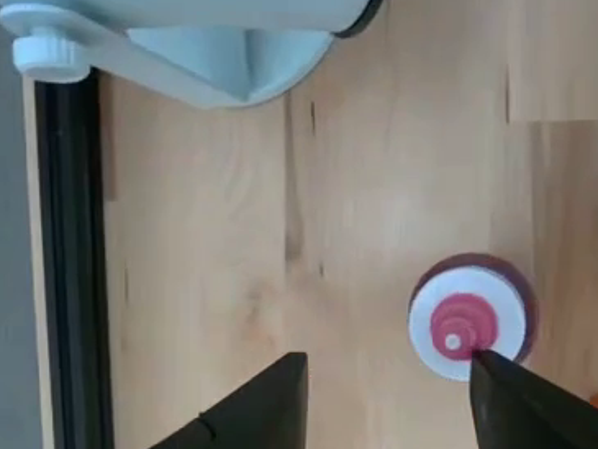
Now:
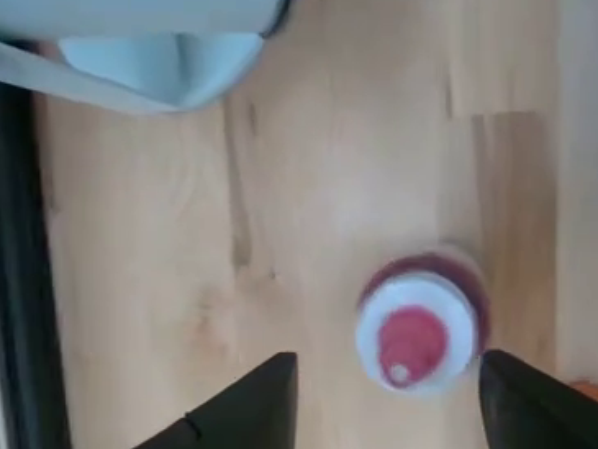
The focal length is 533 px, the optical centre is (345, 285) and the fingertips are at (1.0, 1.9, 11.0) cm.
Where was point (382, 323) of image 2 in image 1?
[437, 309]
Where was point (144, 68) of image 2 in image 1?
[215, 61]
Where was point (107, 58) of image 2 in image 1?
[184, 50]
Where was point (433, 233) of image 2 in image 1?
[484, 236]
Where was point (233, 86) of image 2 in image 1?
[297, 83]
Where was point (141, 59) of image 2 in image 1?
[212, 53]
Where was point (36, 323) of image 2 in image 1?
[89, 308]
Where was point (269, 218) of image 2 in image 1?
[322, 215]
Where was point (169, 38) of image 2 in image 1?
[239, 33]
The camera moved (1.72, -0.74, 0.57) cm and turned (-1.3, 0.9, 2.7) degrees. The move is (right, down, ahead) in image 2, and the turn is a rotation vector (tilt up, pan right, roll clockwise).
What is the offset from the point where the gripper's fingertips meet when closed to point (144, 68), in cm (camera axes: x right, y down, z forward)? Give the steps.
Same point in image 1: (215, 61)
Lens distortion: small
Without the rotation = (215, 61) rotated by (1.3, -0.9, -2.7) degrees = (194, 52)
Shift in x = 194 - 144 = 50 px
Pixels from centre = 194 - 345 = -151 px
Depth = (focal length × move right - pixels from centre × move ahead) / shift = (533 × 1.72 - (-151) × 0.57) / 50 = (916.76 - (-86.07)) / 50 = 1002.83 / 50 = 20.1 cm
Right of the camera ≈ -7.6 cm
Down from the camera ≈ -8.3 cm
From the fingertips = (right, down, depth) - fingertips = (-7.6, -8.3, 20.1) - (1.0, 1.9, 11.0) = (-8.6, -10.2, 9.1) cm
Is that point where the fingertips would close? no
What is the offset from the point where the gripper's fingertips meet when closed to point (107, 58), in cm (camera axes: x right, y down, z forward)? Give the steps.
Same point in image 1: (184, 50)
Lens distortion: small
Without the rotation = (184, 50) rotated by (1.3, -0.9, -2.7) degrees = (162, 42)
Shift in x = 162 - 107 = 55 px
Pixels from centre = 162 - 345 = -183 px
Depth = (focal length × move right - pixels from centre × move ahead) / shift = (533 × 1.72 - (-183) × 0.57) / 55 = (916.76 - (-104.31)) / 55 = 1021.07 / 55 = 18.6 cm
Right of the camera ≈ -8.4 cm
Down from the camera ≈ -8.0 cm
From the fingertips = (right, down, depth) - fingertips = (-8.4, -8.0, 18.6) - (1.0, 1.9, 11.0) = (-9.4, -9.9, 7.6) cm
Is that point where the fingertips would close? no
